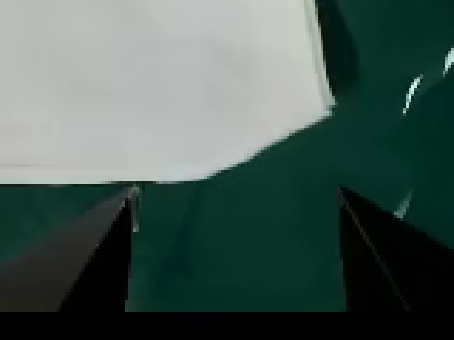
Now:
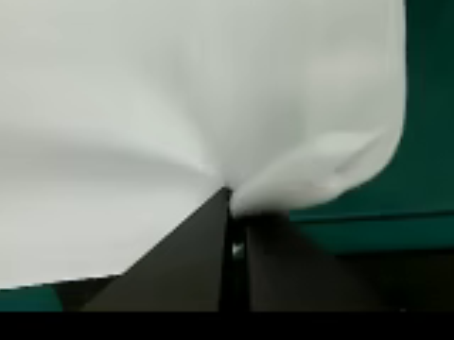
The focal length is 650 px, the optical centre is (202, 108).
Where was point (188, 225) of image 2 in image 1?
on the gripper
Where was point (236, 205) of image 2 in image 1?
on the gripper
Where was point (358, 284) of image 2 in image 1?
on the gripper
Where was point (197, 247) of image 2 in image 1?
on the gripper
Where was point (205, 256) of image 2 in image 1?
on the gripper
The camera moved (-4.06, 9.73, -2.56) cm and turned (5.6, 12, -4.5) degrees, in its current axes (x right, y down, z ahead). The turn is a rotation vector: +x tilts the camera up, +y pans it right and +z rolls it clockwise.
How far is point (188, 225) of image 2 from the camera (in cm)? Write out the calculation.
Same point in image 1: it moves with the camera, so can't triangulate
Depth by eye: about 14.0 cm
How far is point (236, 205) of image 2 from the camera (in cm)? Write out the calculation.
Same point in image 1: it moves with the camera, so can't triangulate
Depth by eye: about 15.3 cm
